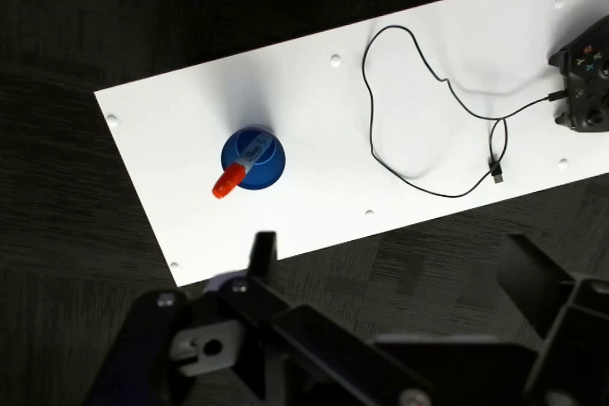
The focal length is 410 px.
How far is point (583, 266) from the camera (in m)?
1.473
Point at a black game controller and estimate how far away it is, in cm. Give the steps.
Pixel: (588, 60)
Edges: (589, 27), (593, 131)
Size in pixels = sqrt((593 - 589)**2 + (131 - 27)**2) = 104 px
Actual size ~ 13.2 cm
Distance from the camera = focal length * actual size / size in pixels = 410 * 13.2 / 104 = 52.0 cm
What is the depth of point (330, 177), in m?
0.591
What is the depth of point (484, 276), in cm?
143.7
